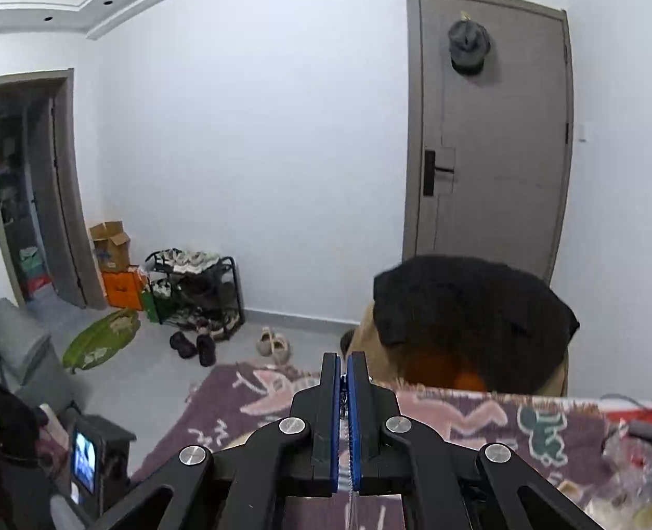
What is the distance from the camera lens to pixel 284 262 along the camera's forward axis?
189.5cm

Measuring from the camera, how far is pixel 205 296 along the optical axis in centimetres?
187.3

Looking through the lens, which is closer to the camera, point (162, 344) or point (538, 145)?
point (538, 145)

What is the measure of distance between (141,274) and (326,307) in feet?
4.189

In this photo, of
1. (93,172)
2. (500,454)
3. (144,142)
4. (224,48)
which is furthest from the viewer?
(93,172)

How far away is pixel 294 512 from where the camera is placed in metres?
0.333

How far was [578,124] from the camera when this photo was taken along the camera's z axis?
1105mm

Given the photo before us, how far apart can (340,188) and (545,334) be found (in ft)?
4.214

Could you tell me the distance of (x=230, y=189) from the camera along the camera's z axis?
1.797 metres

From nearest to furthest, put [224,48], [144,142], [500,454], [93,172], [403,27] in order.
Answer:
[500,454] < [403,27] < [224,48] < [144,142] < [93,172]

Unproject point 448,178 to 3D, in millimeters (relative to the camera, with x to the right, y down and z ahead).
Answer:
(608, -437, 1480)

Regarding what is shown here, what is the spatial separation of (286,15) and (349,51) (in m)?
0.431

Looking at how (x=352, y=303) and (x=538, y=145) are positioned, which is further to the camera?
(x=352, y=303)

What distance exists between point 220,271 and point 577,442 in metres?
1.866

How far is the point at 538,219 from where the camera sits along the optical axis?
4.650 feet

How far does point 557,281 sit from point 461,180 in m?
0.765

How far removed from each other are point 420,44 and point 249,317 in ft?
6.328

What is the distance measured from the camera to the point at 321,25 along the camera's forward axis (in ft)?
4.368

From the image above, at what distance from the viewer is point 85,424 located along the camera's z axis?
193 mm

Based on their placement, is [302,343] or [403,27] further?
[302,343]

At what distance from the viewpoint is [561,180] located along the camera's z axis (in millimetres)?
1301

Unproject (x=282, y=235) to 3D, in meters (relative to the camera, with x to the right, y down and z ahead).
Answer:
(-0.253, -0.171, 1.831)

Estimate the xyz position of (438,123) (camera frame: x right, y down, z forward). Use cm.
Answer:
(53.7, -69.8, 139.1)
